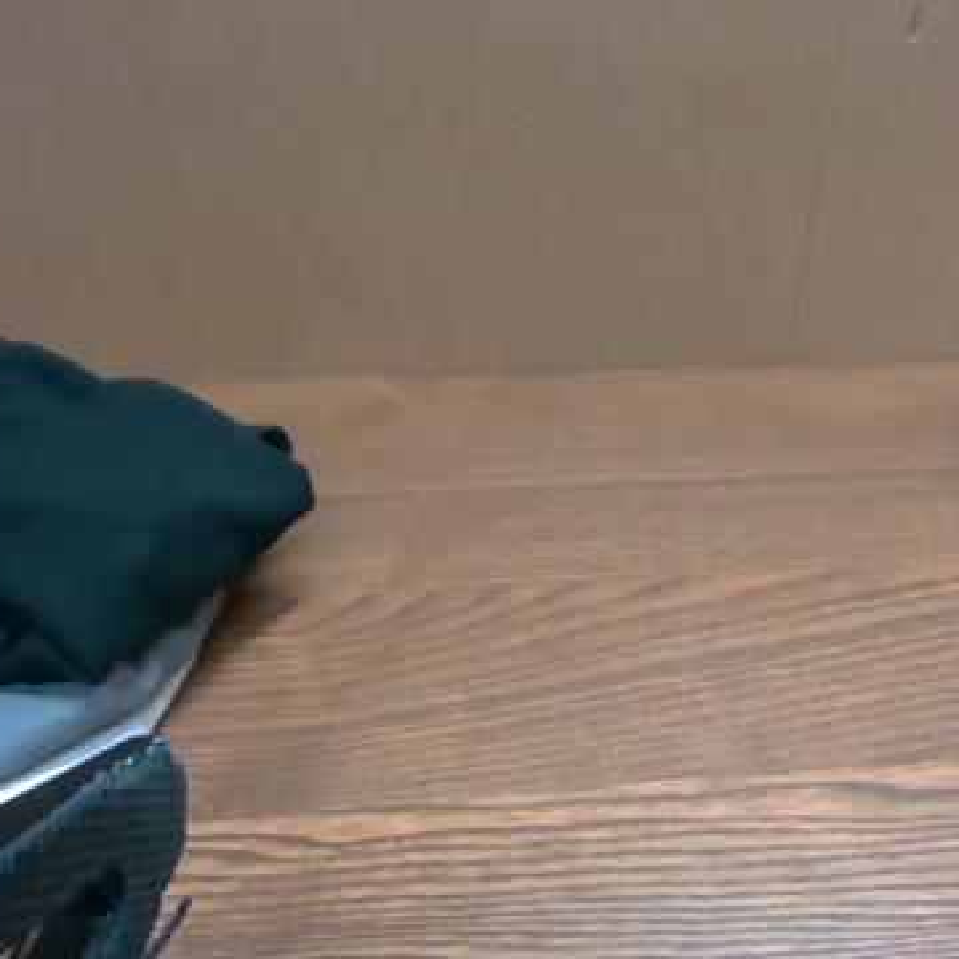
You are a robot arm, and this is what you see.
- the black soft-fabric garment at 6,507 lateral offset relative to the gripper: Left: 18.9 centimetres
- remaining TCP advance to the black soft-fabric garment at 6,507: 17.1 centimetres
